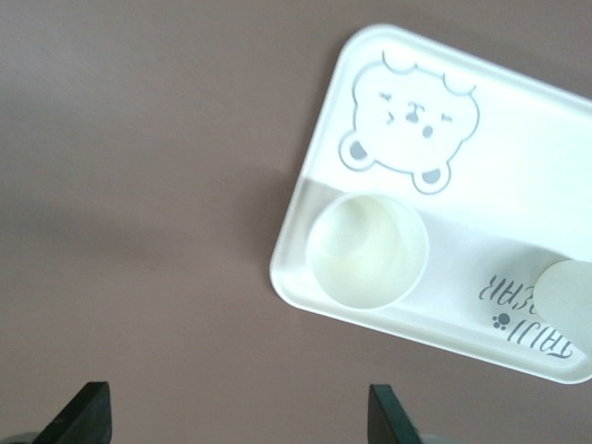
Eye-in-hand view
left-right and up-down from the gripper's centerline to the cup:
right: 0.09 m, up: 0.04 m
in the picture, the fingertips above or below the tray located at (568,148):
below
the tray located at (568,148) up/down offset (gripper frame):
up: 0.12 m
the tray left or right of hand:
right
